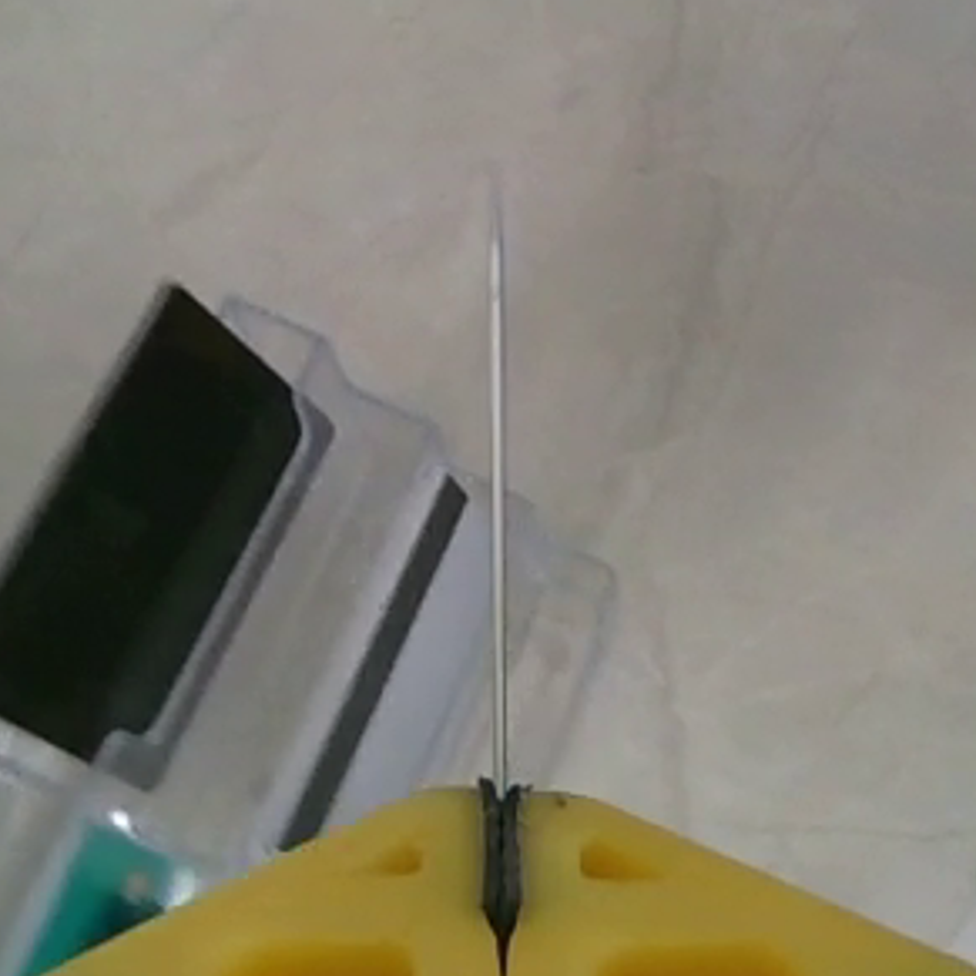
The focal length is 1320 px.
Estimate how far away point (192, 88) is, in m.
0.411
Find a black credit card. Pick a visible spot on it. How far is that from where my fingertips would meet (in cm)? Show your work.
Where the fingertips would meet: at (508, 871), depth ≈ 9.3 cm
Black credit card: at (186, 467), depth ≈ 25.4 cm
Ahead = object depth − fingertip depth = 25.4 − 9.3 = 16.1 cm
Right of the fingertips ≈ -6.1 cm
Down from the fingertips ≈ -1.7 cm
Straight-line distance = √(ahead² + right² + down²) = √(16.1² + (-6.1)² + (-1.7)²) = 17.3 cm
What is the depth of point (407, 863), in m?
0.079
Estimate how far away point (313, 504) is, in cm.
28.0
